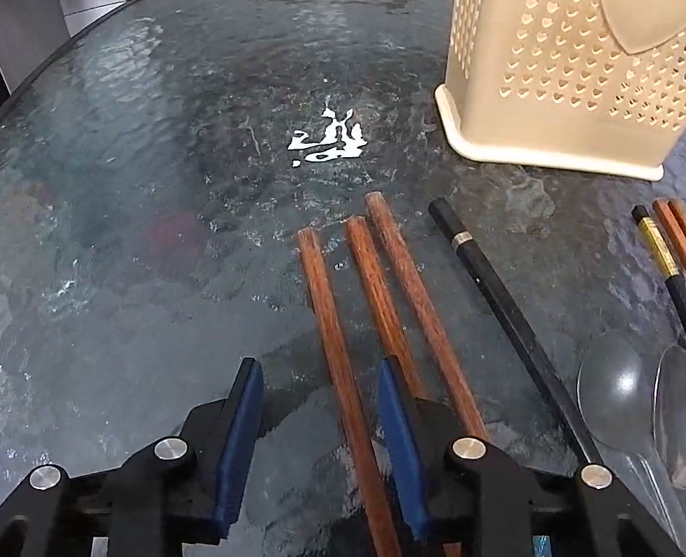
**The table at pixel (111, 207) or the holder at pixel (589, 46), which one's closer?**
The holder is in front.

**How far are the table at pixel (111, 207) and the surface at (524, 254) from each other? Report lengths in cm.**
Somewhere around 17.7 cm.

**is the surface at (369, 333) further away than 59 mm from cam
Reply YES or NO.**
YES

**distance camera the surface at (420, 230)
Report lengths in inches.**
Roughly 6.6 in from the viewpoint.

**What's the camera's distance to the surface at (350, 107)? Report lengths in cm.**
Its depth is about 21.1 cm.

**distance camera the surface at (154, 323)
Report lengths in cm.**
Maybe 14.1 cm.

